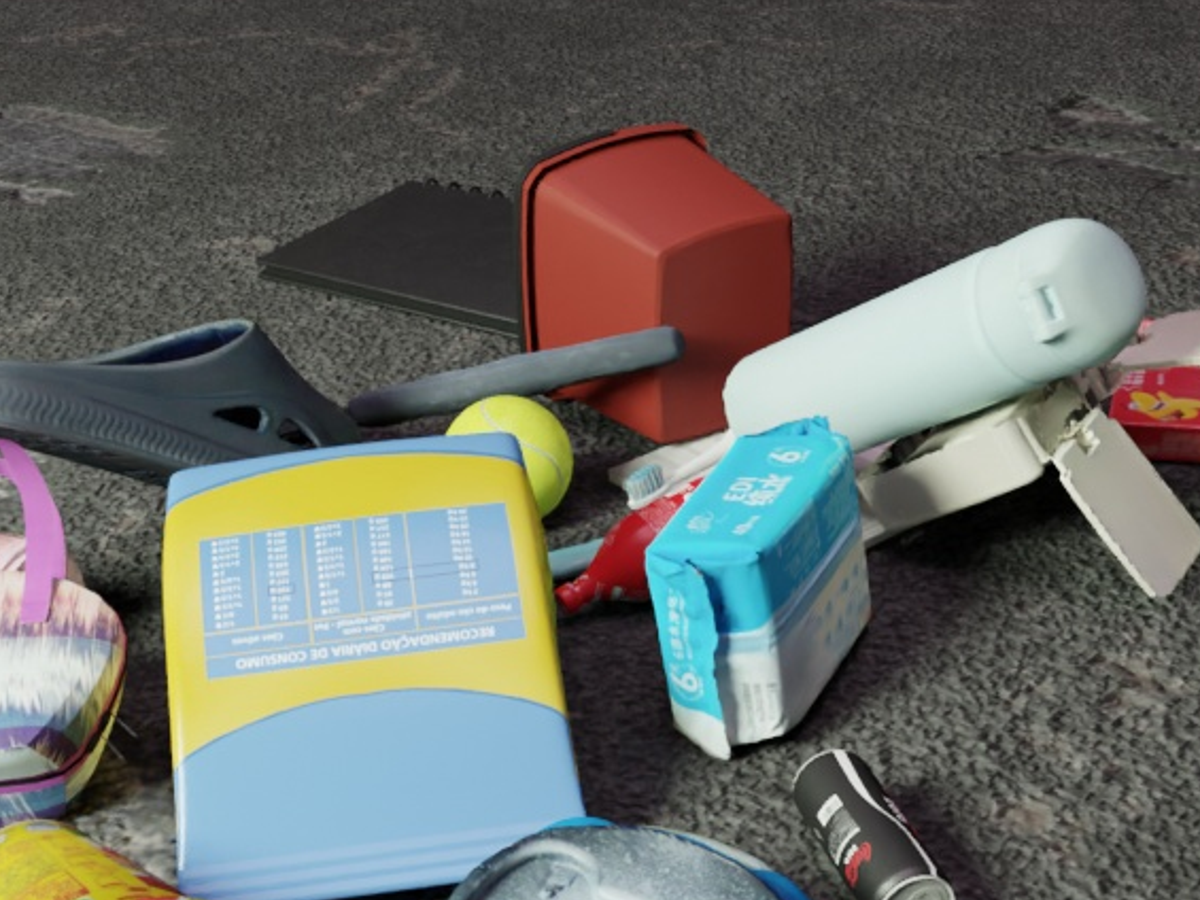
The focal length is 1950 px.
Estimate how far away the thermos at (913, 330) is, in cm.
89.2
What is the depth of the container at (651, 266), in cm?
106.5
